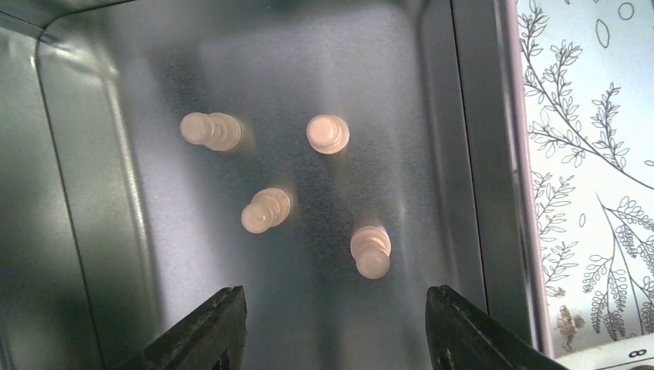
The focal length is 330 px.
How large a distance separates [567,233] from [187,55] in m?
0.18

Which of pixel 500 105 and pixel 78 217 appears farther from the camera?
pixel 78 217

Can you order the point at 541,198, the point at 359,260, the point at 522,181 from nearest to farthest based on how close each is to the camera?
the point at 522,181, the point at 359,260, the point at 541,198

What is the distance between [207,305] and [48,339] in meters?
0.11

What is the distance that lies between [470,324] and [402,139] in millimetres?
86

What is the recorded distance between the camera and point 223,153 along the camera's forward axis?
0.481 ft

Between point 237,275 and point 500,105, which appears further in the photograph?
point 237,275

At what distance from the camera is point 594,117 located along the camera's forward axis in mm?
134

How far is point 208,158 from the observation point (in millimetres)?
147

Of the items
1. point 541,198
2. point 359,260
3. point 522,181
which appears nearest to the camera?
point 522,181

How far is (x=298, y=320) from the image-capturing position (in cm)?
15.1

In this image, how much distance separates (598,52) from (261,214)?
0.15 metres

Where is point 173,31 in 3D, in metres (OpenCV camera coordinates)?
(-0.067, -0.066, 0.143)

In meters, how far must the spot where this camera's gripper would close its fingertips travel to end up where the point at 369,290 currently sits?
0.06

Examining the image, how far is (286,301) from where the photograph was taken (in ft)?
0.49

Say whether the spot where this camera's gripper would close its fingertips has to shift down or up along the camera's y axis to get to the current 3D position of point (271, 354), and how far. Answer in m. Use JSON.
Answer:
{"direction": "down", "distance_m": 0.045}

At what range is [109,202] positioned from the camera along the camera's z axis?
0.15 meters

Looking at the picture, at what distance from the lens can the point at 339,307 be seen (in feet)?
0.49

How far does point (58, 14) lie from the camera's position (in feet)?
0.47

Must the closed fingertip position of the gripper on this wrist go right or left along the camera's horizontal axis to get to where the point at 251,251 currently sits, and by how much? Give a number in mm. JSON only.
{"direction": "left", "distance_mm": 36}

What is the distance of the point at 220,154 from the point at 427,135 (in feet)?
0.29

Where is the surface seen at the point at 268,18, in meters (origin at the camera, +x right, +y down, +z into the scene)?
(-0.025, -0.069, 0.139)

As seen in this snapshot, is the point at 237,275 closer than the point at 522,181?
No

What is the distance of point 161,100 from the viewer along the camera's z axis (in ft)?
0.48

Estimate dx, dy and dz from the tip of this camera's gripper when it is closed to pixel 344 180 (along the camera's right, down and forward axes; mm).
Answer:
(5, -36, 47)

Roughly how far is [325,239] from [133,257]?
92 millimetres

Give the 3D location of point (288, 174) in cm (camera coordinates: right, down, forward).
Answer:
(-1.7, -0.4, 14.5)
